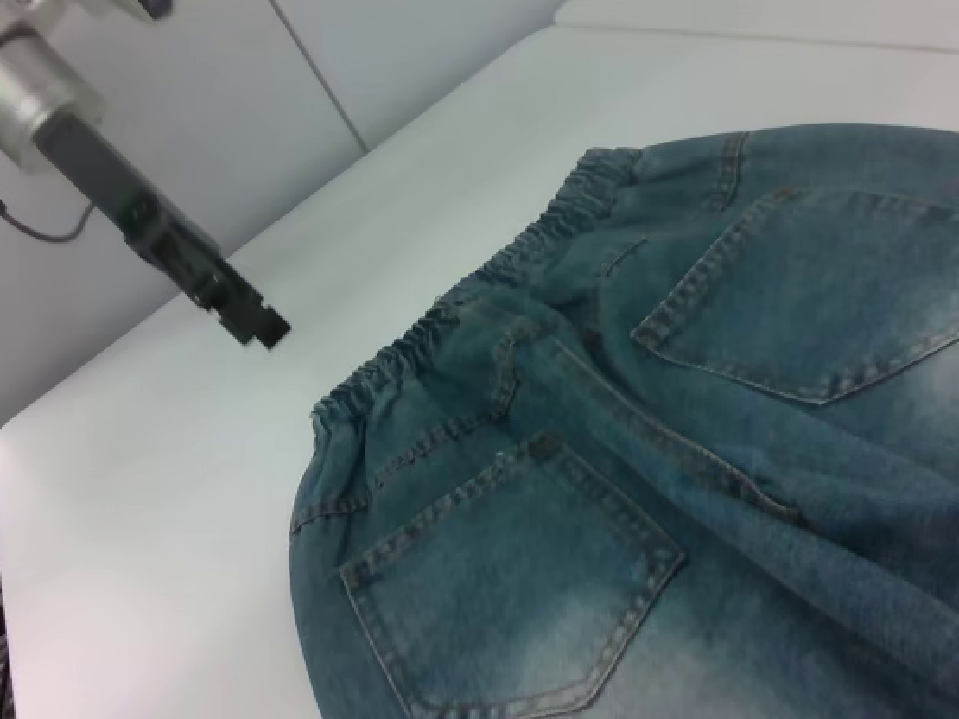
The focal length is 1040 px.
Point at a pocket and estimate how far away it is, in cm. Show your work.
Pixel: (500, 607)
Edges: (393, 687), (640, 510)
Apparent span = √((640 - 393)² + (687 - 510)²) = 304 px
True span ≈ 12.2 cm
Depth = focal length · true span / apparent span = 1040 · 12.2 / 304 = 41.7 cm
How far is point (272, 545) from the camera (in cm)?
56.2
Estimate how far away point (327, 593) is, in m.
0.488
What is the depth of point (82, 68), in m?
0.877
